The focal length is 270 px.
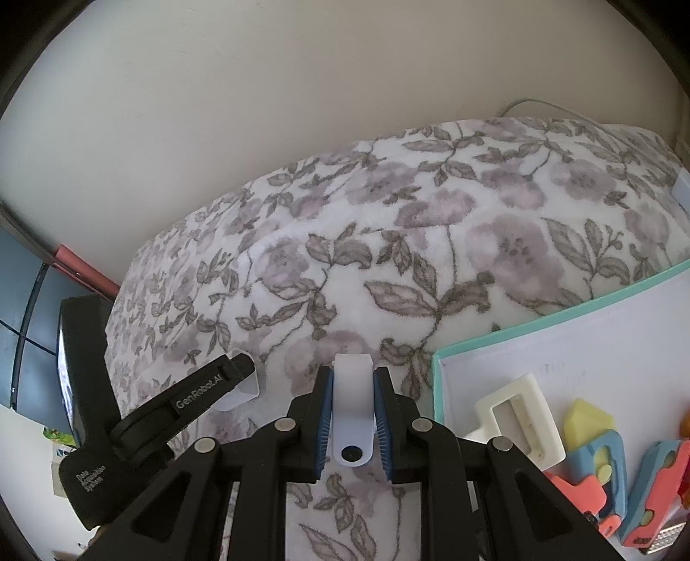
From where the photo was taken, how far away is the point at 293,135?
335 millimetres

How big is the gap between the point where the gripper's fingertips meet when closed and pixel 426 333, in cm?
6.7

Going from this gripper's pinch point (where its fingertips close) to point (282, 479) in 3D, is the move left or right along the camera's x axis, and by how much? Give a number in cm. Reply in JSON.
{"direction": "left", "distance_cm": 1.9}

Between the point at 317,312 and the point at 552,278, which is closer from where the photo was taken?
the point at 552,278

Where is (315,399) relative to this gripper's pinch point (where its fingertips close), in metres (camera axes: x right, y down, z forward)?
(-0.013, -0.002, -0.038)

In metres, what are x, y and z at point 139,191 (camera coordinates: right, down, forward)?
(-0.520, -0.280, 0.459)

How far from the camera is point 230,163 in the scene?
39.1 cm

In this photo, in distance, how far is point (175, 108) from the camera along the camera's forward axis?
0.917 ft

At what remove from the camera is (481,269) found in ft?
0.559

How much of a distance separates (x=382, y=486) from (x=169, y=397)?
133 millimetres

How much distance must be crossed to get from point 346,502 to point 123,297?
0.744 m

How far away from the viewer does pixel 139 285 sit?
482 mm

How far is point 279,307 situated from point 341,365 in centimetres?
13.0

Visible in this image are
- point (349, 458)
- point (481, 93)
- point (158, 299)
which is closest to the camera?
point (349, 458)

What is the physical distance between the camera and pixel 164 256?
1.511 feet

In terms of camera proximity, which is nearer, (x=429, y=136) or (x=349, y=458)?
(x=349, y=458)

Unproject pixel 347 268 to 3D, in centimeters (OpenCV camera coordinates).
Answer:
(-0.2, -3.0, 22.2)

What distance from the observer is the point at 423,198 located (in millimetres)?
219

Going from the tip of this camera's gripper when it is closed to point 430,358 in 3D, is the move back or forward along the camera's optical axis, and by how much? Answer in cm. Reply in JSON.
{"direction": "forward", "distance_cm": 3.4}

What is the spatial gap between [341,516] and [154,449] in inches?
5.03

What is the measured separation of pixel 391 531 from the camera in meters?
0.121

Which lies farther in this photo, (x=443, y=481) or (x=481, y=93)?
(x=481, y=93)

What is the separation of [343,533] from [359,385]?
120 millimetres

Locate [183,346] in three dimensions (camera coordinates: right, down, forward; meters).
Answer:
(-0.199, 0.050, 0.270)

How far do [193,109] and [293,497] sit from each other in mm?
523

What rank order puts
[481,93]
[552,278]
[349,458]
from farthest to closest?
[481,93]
[552,278]
[349,458]

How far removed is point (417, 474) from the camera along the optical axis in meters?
0.061
